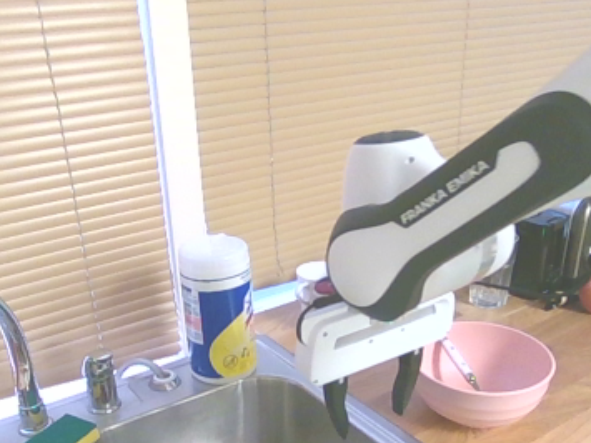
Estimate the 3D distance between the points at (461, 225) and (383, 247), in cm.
7.0
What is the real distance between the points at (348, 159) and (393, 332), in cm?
20.5
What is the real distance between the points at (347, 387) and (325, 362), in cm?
6.0
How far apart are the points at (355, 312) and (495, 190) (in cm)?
27.2
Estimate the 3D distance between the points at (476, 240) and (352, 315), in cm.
23.7
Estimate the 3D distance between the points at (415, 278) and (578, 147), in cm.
15.6
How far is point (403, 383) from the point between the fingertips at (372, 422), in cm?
6.1
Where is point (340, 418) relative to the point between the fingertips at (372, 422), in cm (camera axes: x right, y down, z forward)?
-4.4, -1.3, -4.1
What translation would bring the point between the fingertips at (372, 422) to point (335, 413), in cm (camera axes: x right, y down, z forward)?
-4.9, -1.7, -3.4
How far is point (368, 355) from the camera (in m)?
0.73
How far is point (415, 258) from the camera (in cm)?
50.7
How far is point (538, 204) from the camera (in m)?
0.44
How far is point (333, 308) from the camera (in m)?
0.70
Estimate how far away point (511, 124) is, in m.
0.43
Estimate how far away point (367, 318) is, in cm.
70.6
